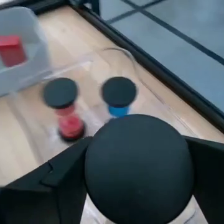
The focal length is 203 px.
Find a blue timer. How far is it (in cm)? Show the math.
Location: (118, 97)
Edges: (105, 102), (135, 88)
Size in pixels = √((135 − 105)² + (102 − 88)²) = 33 px
Actual size ≈ 4.2 cm
Distance from the camera = focal length × actual size / size in pixels = 203 × 4.2 / 33 = 25.8 cm
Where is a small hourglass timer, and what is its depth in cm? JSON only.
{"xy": [138, 163], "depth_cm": 8.4}
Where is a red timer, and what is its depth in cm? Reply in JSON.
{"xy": [64, 111], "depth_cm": 25.8}
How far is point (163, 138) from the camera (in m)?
0.087
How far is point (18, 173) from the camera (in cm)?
29.2
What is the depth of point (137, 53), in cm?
42.5
